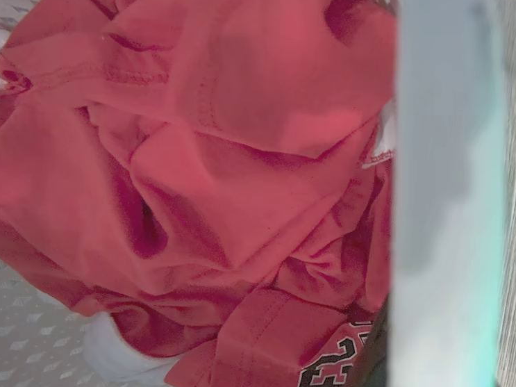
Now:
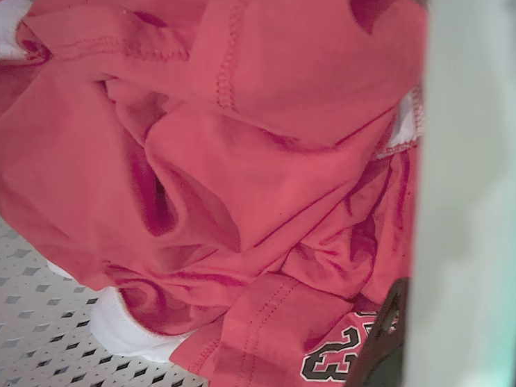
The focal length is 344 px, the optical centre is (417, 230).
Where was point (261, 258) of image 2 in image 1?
moved
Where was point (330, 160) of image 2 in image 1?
moved
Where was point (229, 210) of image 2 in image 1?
moved
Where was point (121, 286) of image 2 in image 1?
moved
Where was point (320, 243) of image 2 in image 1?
moved
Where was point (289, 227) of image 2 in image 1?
moved
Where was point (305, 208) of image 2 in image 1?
moved
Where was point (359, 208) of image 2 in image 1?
moved
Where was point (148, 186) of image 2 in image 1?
moved
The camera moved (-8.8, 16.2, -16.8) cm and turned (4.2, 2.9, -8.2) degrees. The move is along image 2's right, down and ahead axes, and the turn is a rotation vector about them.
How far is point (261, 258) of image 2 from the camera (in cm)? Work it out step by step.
Same point in image 1: it moved, so can't triangulate
Estimated depth ≈ 16.7 cm
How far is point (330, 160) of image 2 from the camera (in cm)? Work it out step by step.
Same point in image 1: it moved, so can't triangulate
Estimated depth ≈ 14.0 cm
